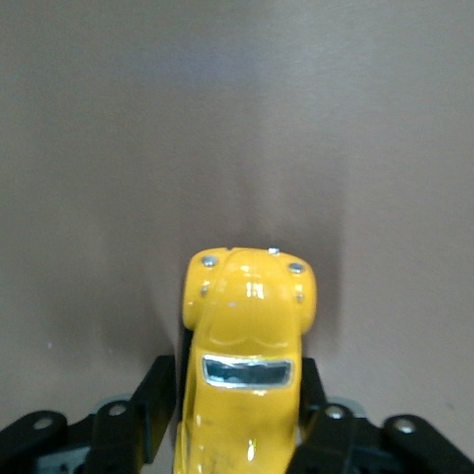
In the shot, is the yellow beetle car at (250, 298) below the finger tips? no
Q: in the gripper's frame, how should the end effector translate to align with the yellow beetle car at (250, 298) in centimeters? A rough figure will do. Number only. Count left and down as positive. (-1, -5)
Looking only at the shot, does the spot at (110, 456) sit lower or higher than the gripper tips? lower
